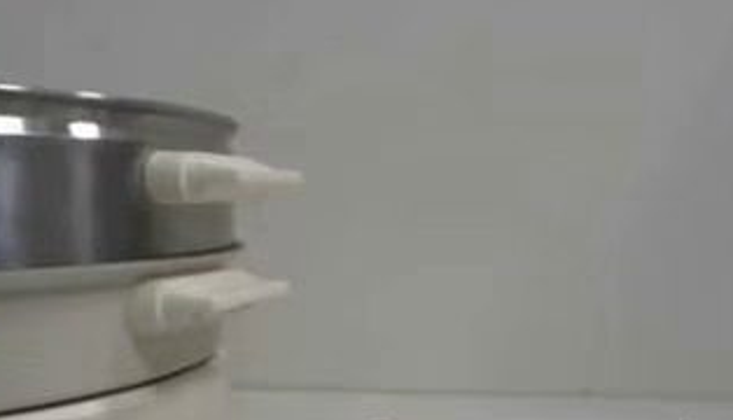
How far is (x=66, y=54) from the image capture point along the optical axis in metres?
0.755

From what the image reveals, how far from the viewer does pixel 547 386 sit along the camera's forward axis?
656mm

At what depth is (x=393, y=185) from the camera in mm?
682

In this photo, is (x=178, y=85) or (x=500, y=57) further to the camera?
(x=178, y=85)

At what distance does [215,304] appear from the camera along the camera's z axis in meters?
0.366

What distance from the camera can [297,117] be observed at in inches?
27.64

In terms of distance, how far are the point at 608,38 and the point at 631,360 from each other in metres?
0.277

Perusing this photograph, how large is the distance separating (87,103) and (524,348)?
1.418ft

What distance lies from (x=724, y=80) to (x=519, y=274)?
0.238 meters

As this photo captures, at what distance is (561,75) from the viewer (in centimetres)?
63.9

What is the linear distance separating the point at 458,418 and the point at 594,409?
114mm

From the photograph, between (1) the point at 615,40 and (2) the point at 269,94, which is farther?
(2) the point at 269,94

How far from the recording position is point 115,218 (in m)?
0.360

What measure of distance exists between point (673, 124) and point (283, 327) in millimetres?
390

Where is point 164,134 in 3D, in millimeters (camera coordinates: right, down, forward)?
(-92, -35, 383)

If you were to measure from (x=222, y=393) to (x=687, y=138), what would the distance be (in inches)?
16.59

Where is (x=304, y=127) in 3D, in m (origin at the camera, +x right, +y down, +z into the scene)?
(-0.051, -0.072, 0.701)

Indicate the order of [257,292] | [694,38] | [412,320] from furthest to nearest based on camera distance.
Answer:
[412,320]
[694,38]
[257,292]

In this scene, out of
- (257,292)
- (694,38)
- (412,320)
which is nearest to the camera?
(257,292)

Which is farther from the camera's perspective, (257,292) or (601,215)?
(601,215)

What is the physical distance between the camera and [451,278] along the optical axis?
673mm

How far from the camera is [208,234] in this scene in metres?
0.408

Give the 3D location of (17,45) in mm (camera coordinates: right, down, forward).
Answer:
(-309, -147, 766)
